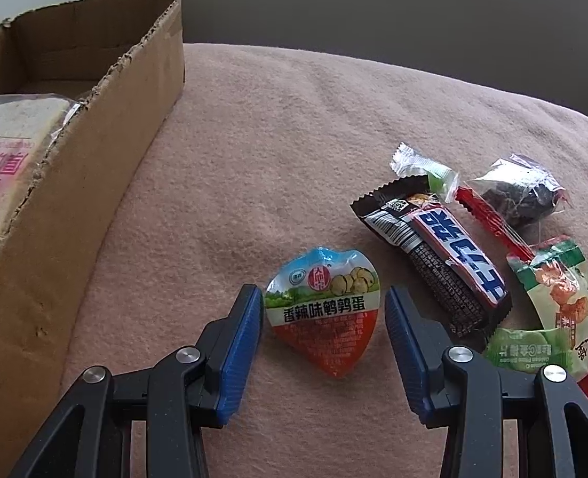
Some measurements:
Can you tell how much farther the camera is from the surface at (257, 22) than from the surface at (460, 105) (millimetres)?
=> about 340 millimetres
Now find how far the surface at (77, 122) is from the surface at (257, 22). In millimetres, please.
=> about 612 millimetres
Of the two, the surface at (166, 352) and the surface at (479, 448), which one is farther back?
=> the surface at (166, 352)
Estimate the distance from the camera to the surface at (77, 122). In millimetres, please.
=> about 81 millimetres
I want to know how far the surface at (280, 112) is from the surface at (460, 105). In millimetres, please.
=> about 138 millimetres
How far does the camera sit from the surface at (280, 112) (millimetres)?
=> about 183 millimetres
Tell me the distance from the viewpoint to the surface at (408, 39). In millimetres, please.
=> about 550 millimetres
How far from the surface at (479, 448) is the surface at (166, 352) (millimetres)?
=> about 106 millimetres
